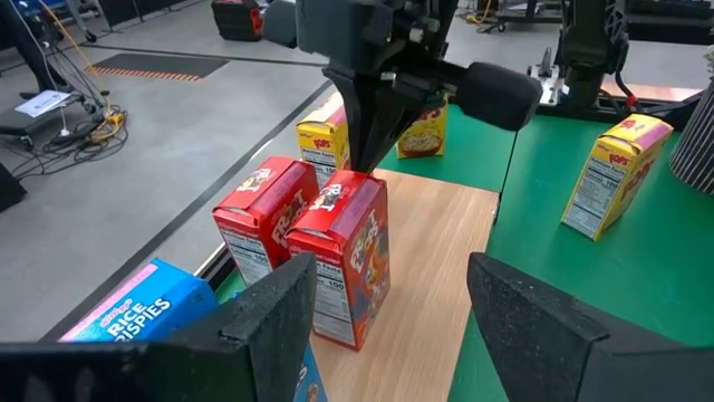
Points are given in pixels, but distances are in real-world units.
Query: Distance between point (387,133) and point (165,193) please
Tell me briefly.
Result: About 2.11 m, straight-line.
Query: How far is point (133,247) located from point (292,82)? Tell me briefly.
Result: About 1.89 m.
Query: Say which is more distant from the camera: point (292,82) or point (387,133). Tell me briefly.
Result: Point (292,82).
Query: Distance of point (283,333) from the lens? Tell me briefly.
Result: It's 0.08 m away.
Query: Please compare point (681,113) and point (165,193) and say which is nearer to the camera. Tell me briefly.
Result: Closer: point (681,113)
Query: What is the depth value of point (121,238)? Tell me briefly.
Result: Around 1.78 m.
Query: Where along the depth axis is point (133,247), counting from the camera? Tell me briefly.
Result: Its depth is about 1.73 m.
